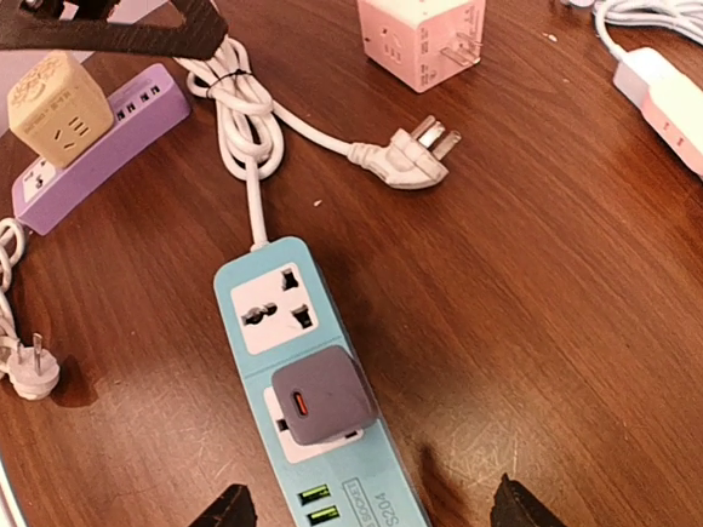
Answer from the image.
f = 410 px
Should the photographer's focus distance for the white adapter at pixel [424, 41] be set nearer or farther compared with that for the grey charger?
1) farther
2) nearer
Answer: 1
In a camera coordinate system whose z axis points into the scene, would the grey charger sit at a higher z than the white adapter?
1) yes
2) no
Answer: 2
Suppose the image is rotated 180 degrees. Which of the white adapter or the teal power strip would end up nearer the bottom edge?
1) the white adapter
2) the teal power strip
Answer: 1
